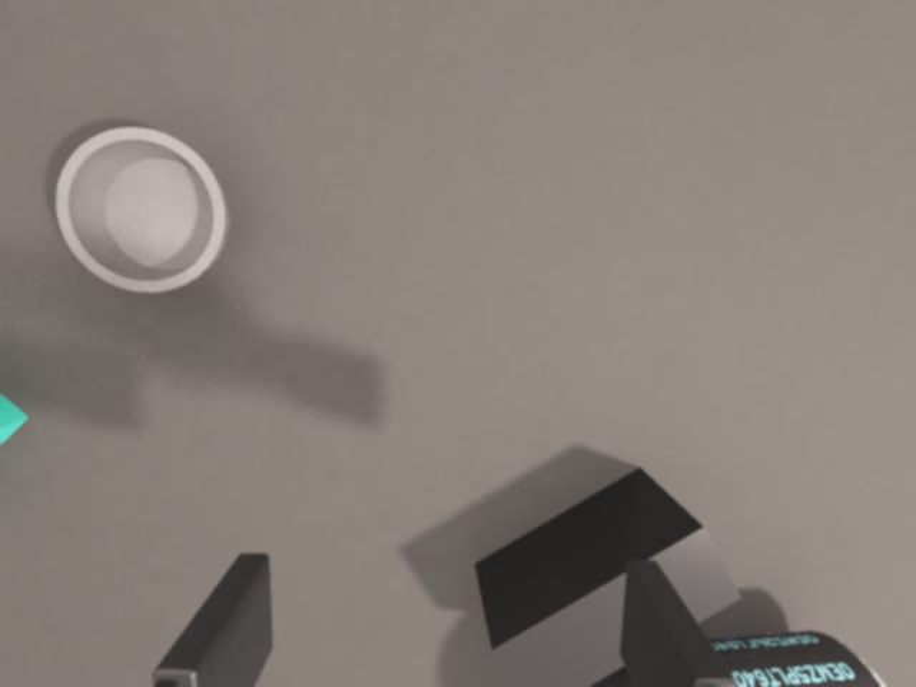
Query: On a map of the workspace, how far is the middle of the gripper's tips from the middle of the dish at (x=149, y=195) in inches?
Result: 5.0 inches
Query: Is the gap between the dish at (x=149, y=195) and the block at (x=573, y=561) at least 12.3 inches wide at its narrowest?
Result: no
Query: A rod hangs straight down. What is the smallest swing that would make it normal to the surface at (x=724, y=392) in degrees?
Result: 0°
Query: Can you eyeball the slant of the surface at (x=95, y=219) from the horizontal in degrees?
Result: 73°
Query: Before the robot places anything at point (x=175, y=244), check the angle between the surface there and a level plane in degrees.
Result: 0°
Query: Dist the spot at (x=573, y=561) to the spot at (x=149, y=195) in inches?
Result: 7.6 inches
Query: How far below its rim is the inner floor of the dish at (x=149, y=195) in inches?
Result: 0.5 inches
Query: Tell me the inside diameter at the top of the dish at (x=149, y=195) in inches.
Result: 1.7 inches
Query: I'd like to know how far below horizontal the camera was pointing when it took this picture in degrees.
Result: 79°
